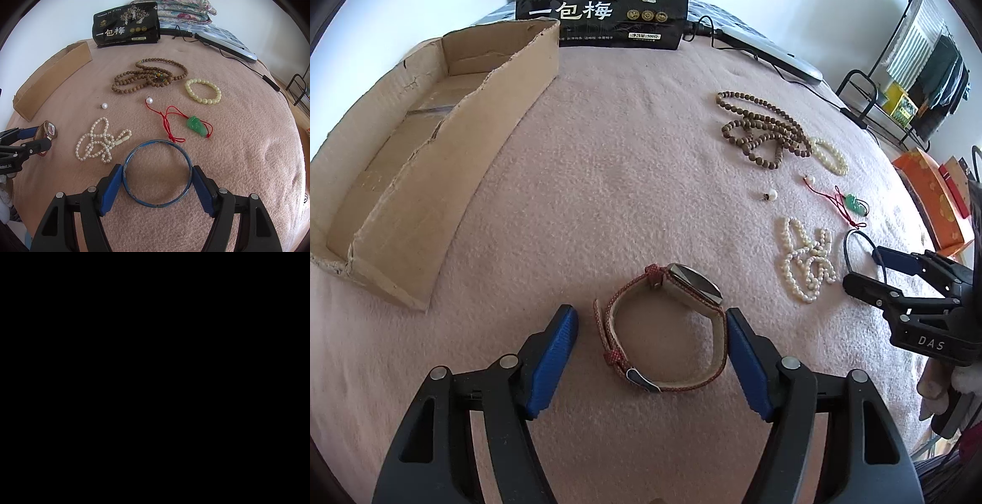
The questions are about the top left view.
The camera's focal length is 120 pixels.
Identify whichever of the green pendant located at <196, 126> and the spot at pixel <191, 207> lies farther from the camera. the green pendant located at <196, 126>
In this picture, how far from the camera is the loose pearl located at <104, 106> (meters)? 0.154 metres
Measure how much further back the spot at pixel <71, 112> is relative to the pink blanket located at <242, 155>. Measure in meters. 0.040 metres
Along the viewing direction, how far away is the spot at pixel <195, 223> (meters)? 0.088 metres
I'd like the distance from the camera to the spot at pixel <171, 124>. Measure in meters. 0.142 metres
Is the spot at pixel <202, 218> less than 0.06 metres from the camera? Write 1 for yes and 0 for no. 0
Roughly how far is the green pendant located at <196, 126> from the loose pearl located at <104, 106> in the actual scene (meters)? 0.126 metres
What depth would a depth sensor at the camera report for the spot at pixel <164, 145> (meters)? 0.130 metres
